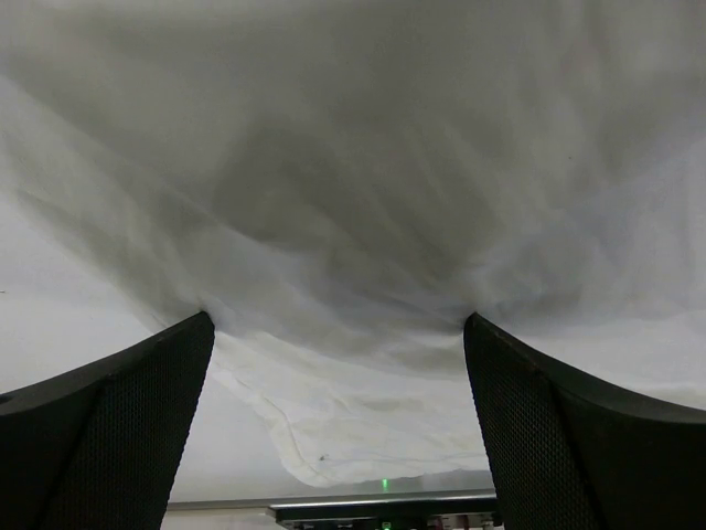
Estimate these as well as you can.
* **pixel of the fabric:** 353,199
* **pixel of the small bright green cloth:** no small bright green cloth in this image
